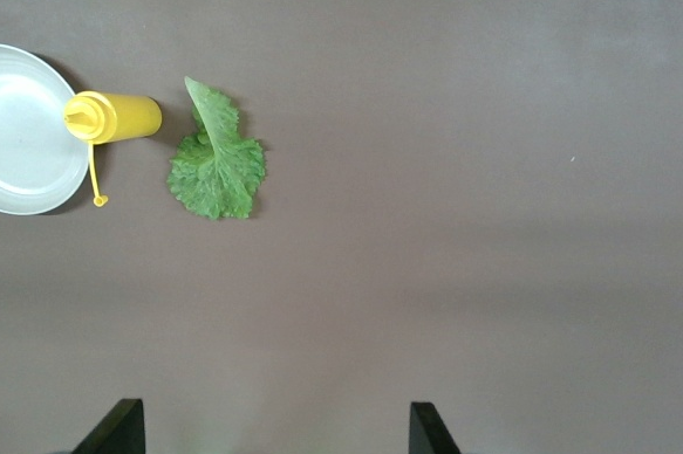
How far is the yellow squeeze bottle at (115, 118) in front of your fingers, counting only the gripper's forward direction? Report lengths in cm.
Around 27.7 cm forward.
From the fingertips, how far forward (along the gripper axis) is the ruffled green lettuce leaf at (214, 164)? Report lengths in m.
0.398 m forward.
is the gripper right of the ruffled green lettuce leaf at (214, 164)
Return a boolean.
True
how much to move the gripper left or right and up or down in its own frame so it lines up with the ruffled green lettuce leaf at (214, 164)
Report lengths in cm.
You'd move 10.1 cm left and 11.5 cm up.
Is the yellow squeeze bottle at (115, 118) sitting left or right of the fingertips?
Going by the photo, left.
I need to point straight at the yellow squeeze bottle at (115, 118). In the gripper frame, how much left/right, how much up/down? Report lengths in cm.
Move the gripper 16.9 cm left and 14.9 cm up.
